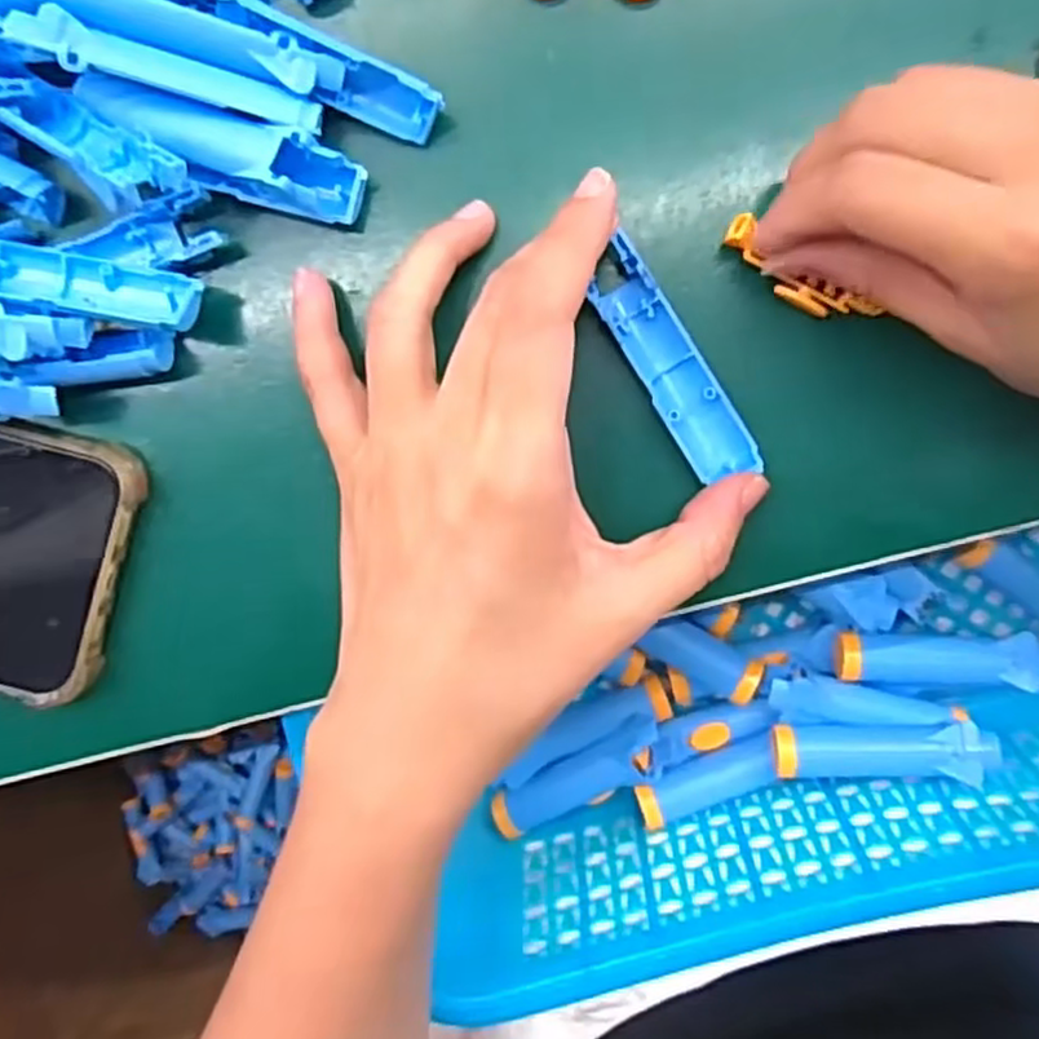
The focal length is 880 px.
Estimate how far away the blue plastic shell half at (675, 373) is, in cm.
24.8
